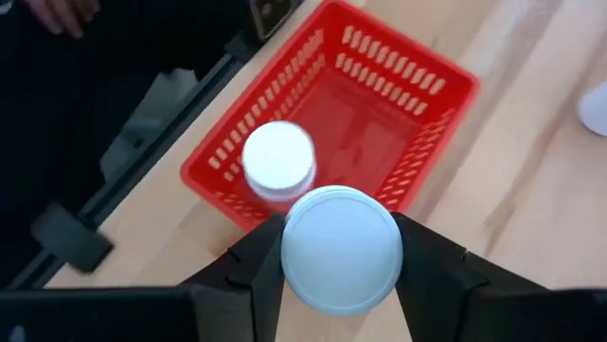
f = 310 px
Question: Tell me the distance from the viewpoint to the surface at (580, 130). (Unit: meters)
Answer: 0.237 meters

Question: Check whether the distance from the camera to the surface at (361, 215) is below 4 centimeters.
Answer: No

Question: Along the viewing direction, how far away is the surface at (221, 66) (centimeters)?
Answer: 25.4 centimeters

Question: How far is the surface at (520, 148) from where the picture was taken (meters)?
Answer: 0.233 meters

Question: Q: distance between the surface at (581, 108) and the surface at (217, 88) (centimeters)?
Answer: 29.3 centimeters

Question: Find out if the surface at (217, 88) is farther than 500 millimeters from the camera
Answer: No

